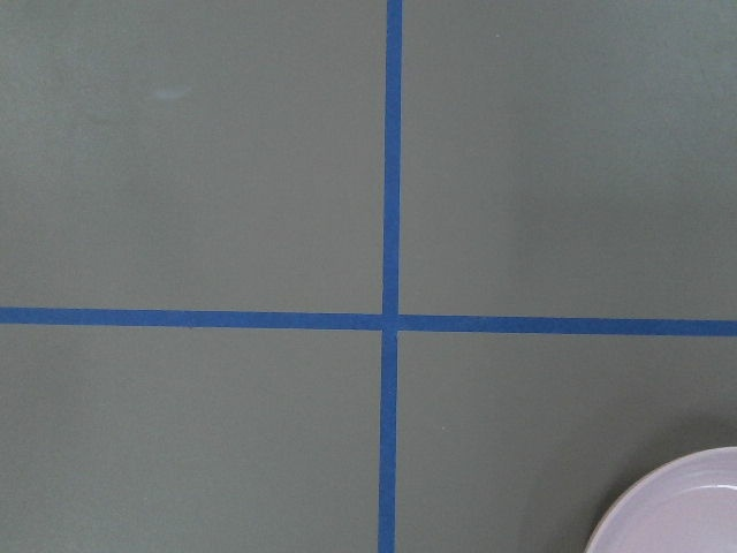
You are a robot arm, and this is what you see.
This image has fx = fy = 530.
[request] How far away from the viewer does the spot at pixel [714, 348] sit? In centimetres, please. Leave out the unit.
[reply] 33.4
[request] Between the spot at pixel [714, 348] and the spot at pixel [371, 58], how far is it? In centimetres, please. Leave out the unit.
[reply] 28.3
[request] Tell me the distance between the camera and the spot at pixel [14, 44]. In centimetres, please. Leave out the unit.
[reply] 33.6
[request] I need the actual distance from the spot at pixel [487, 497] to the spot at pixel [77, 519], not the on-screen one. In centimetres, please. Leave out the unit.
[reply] 24.9
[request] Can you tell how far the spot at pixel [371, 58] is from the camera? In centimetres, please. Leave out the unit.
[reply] 34.1
